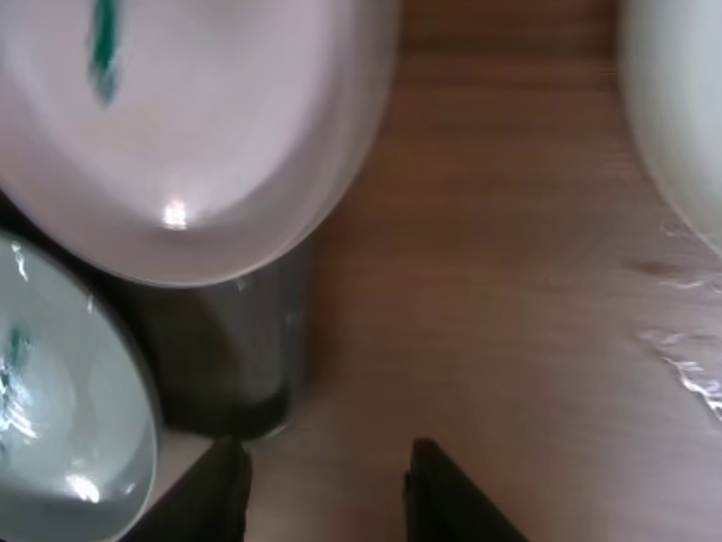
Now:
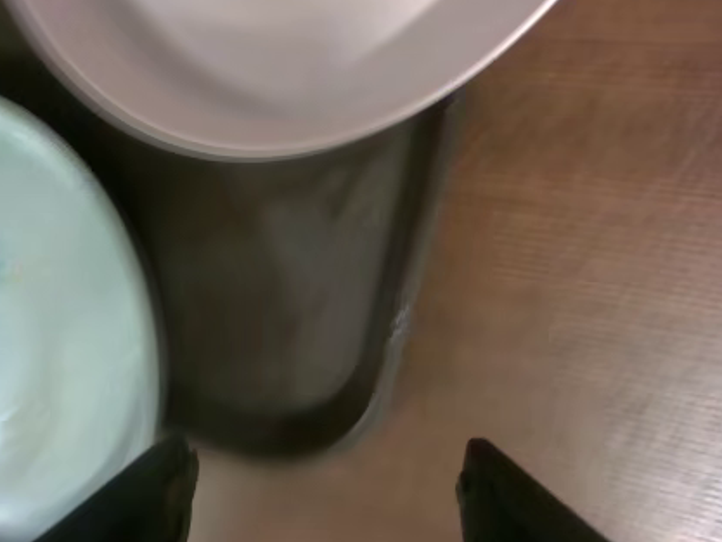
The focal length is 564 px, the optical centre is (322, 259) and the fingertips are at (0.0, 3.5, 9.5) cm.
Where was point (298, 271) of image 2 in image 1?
[231, 323]
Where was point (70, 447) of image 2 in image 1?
[114, 440]
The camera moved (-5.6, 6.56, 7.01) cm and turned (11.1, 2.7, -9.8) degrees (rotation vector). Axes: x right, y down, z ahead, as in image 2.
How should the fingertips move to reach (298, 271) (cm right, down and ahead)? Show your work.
Same point in image 1: (231, 323)
Lens distortion: small
Without the rotation = (231, 323) rotated by (-11.1, -2.7, 9.8) degrees = (180, 418)
Disparity in y = 418 − 271 = 147 px
Pixels from centre = 418 − 259 = 159 px
Depth = (focal length × move down − pixels from centre × move ahead) / disparity = (564 × 6.56 − 159 × 7.01) / 147 = (3699.84 − 1114.59) / 147 = 2585.25 / 147 = 17.6 cm
Right of the camera = (x − centre x) × depth / focal length = (298 − 322) × 17.6 / 564 = -0.7 cm
Down from the camera = (y − centre y) × depth / focal length = (271 − 259) × 17.6 / 564 = 0.4 cm
From the fingertips = (right, down, depth) − fingertips = (-0.7, 0.4, 17.6) − (0.0, 3.5, 9.5) = (-0.7, -3.1, 8.1) cm
If I closed now, would that point be between the fingertips? no
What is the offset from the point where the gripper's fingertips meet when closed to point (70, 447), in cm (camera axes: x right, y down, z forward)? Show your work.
Same point in image 1: (114, 440)
Lens distortion: small
Without the rotation = (114, 440) rotated by (-11.1, -2.7, 9.8) degrees = (24, 529)
Disparity in y = 529 − 447 = 82 px
Pixels from centre = 529 − 259 = 270 px
Depth = (focal length × move down − pixels from centre × move ahead) / disparity = (564 × 6.56 − 270 × 7.01) / 82 = (3699.84 − 1892.7) / 82 = 1807.14 / 82 = 22.0 cm
Right of the camera ≈ -10.0 cm
Down from the camera ≈ 7.5 cm
From the fingertips = (right, down, depth) − fingertips = (-10.0, 7.5, 22.0) − (0.0, 3.5, 9.5) = (-10.0, 4.0, 12.5) cm
If I closed now, would that point be between the fingertips? no
